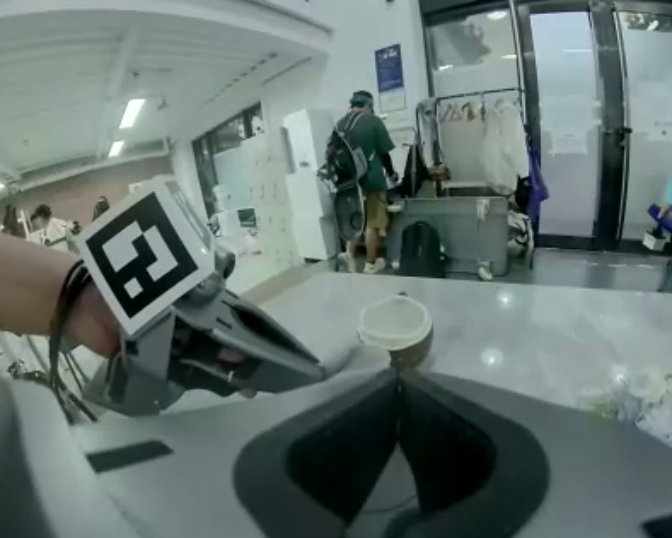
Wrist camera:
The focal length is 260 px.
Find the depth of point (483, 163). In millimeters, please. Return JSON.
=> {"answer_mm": 1983}
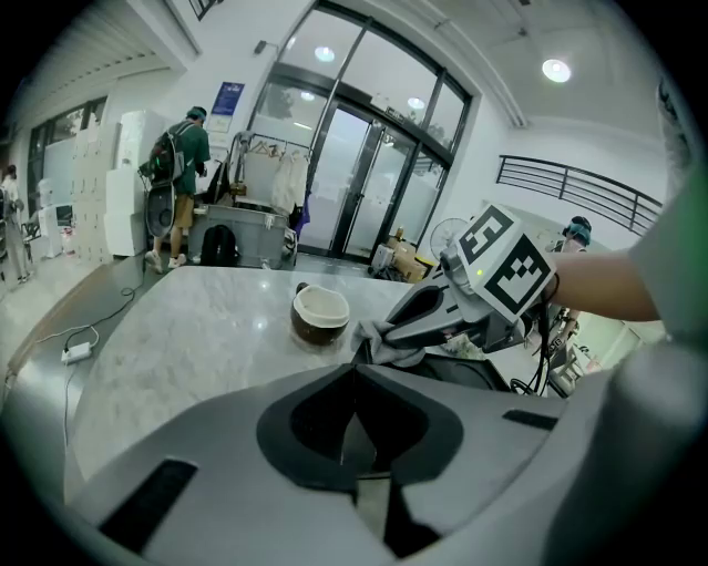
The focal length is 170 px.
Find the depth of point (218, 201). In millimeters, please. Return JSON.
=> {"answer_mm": 1506}
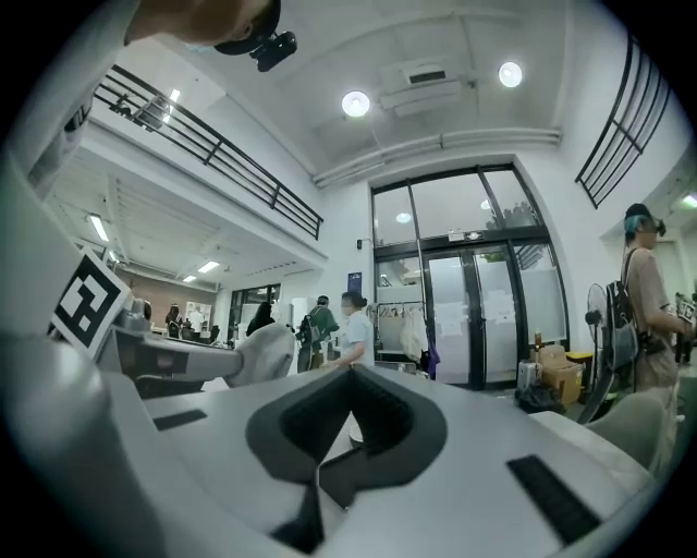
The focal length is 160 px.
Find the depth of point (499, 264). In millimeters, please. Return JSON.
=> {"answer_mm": 2322}
